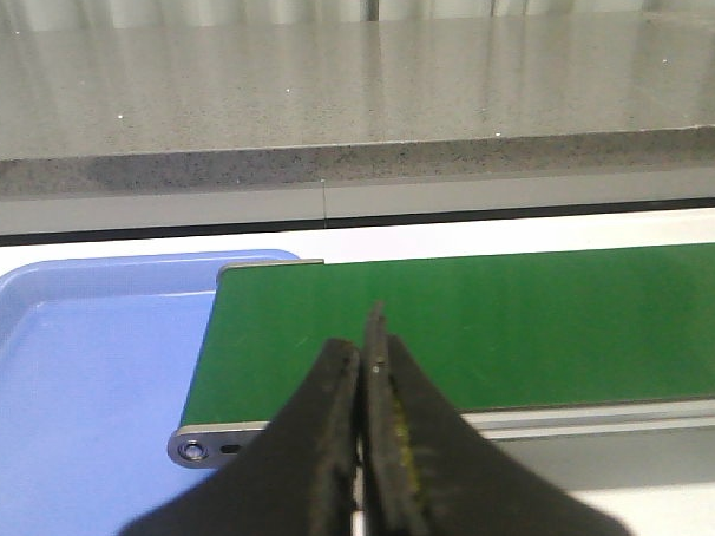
Operator: What's the distance from my viewpoint to point (477, 273)?
Robot: around 41.5 cm
Operator: Need the farther of point (425, 193) and point (238, 324) from the camera.
Robot: point (425, 193)
Operator: How far away does point (5, 12) sit from the point where this was shot?
Robot: around 96.6 cm
Operator: Estimate the camera's range to point (602, 354).
Robot: around 34.6 cm
Operator: How much farther into the scene does point (19, 334) lie than point (234, 475)?
Robot: around 40.0 cm
